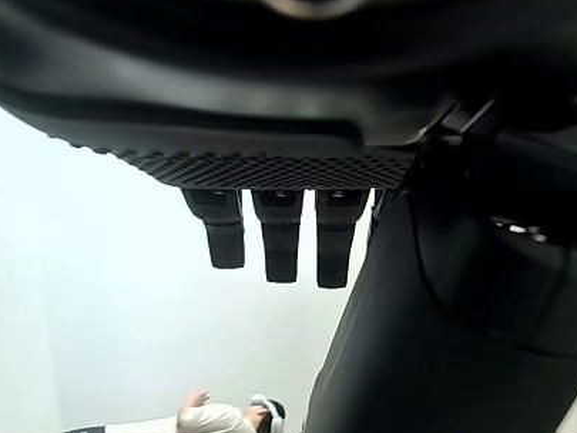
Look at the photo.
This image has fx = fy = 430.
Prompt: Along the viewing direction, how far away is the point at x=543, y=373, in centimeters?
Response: The camera is 6.2 cm from the point at x=543, y=373.

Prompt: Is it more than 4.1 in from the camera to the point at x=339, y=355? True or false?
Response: false

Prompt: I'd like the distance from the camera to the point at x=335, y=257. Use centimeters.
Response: Close to 18.1 cm.

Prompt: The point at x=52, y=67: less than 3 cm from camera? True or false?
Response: false

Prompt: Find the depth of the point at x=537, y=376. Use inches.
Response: Maybe 2.4 in.

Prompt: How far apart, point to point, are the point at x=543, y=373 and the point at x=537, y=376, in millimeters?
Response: Somewhere around 1 mm.

